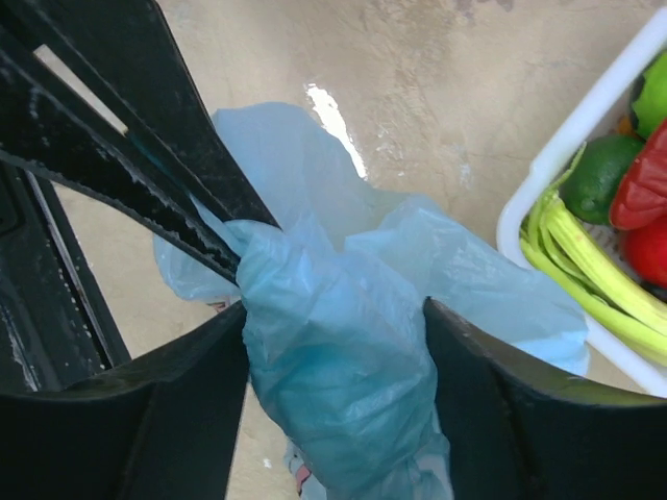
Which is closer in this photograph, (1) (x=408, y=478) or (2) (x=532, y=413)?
(2) (x=532, y=413)

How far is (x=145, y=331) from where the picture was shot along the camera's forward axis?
369 millimetres

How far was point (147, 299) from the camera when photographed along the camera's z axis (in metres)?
0.371

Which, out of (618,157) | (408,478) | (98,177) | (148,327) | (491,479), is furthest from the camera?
(148,327)

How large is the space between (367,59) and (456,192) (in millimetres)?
147

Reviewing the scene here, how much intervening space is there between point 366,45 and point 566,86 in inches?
7.34

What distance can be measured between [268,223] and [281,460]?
0.337m

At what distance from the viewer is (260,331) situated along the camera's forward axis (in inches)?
3.65

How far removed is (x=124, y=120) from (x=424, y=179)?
1.081 feet

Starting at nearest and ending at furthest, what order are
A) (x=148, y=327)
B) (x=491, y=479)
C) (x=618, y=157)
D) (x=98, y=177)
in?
(x=98, y=177)
(x=491, y=479)
(x=618, y=157)
(x=148, y=327)

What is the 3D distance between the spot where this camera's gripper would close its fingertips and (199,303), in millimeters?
254

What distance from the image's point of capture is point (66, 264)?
0.371 m

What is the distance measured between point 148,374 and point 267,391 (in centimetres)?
3.3

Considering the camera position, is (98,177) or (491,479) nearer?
(98,177)

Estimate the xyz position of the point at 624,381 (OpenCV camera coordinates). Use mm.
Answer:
(250, 111, 358)

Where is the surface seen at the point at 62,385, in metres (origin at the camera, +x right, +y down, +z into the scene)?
(-0.250, 0.116, 0.362)

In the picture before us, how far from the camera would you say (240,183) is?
0.251 feet

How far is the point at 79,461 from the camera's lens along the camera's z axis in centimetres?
5.5

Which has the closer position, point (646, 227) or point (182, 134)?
point (182, 134)

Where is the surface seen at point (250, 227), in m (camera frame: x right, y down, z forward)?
(-0.018, -0.006, 0.081)

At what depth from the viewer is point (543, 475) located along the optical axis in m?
0.064

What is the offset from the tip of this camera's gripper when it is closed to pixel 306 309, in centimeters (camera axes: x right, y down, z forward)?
(-0.6, -0.6, -6.0)

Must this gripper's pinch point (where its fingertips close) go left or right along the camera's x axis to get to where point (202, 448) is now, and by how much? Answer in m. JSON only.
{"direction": "left", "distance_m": 0.030}

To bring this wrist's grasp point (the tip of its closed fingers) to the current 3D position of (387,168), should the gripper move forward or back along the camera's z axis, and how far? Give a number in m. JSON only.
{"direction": "forward", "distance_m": 0.221}

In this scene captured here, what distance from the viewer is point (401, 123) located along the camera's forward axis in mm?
372

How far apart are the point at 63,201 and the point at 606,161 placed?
0.457 meters

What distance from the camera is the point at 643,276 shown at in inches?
12.66
